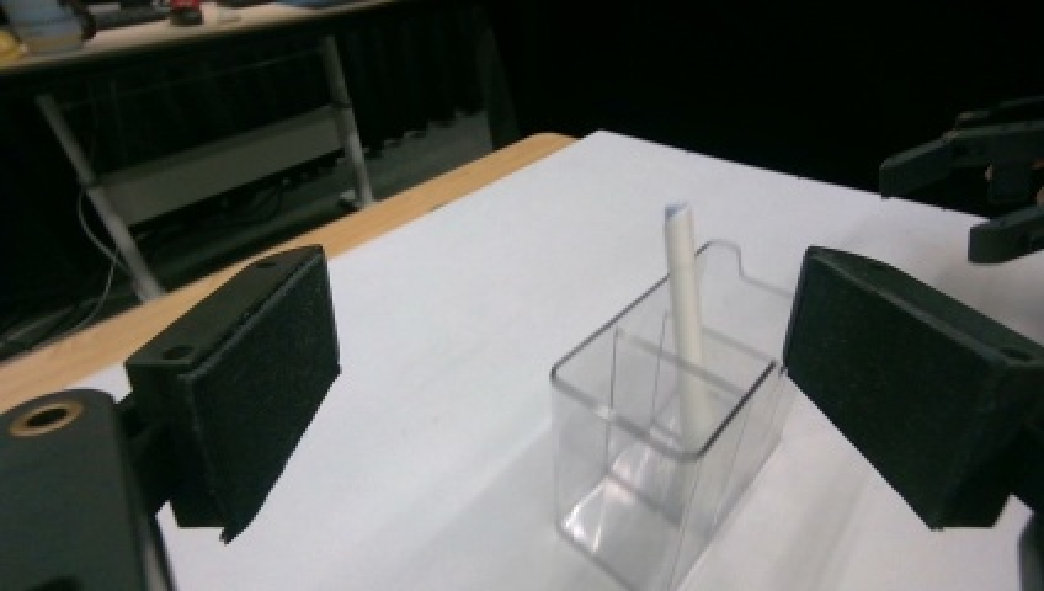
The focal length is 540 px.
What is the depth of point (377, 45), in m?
2.317
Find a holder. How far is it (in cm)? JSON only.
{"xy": [646, 493], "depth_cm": 19.0}
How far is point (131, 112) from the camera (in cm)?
150.1
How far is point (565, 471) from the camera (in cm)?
22.5
